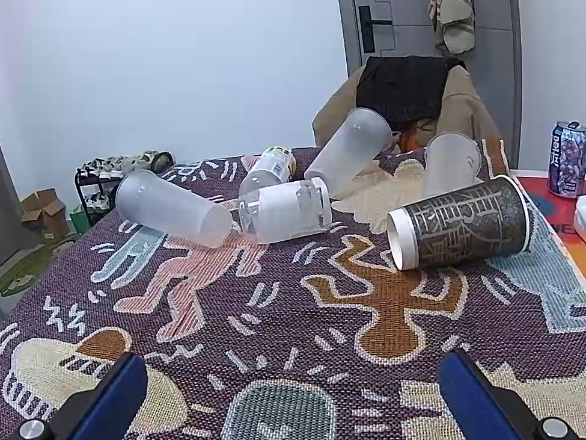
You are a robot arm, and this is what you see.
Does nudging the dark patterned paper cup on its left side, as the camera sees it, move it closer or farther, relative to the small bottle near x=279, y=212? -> farther
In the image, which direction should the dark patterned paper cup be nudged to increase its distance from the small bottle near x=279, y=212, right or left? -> right
